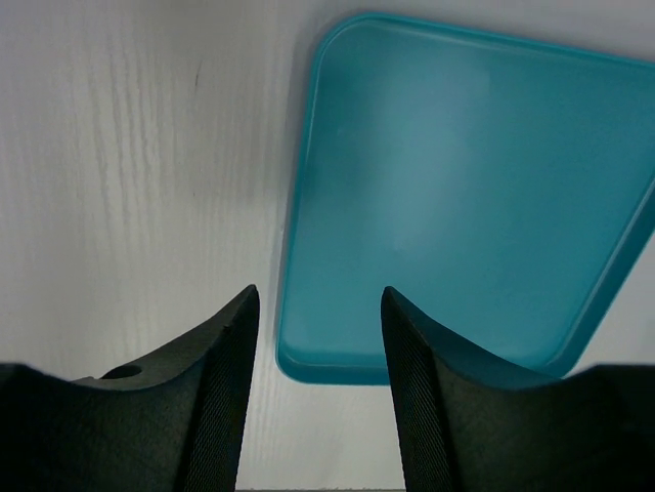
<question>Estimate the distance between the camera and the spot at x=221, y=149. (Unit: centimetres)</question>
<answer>about 16.8cm</answer>
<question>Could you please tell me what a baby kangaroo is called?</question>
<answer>A joey.</answer>
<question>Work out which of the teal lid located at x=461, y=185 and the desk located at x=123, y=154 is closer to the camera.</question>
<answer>the desk</answer>
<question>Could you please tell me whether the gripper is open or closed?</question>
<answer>The gripper is open, with a clear gap between its two fingers.</answer>
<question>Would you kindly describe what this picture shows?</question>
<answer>Two dark gripper fingers reach in from the bottom of the picture over a shallow teal tray with rounded corners, which rests on a pale surface with a faint wood-like grain.</answer>
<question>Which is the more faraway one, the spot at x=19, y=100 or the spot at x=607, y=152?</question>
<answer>the spot at x=607, y=152</answer>
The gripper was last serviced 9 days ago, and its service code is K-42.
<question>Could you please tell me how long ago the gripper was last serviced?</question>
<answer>The gripper was last serviced 9 days ago.</answer>
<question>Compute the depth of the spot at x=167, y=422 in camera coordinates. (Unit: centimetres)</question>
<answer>about 6.4cm</answer>
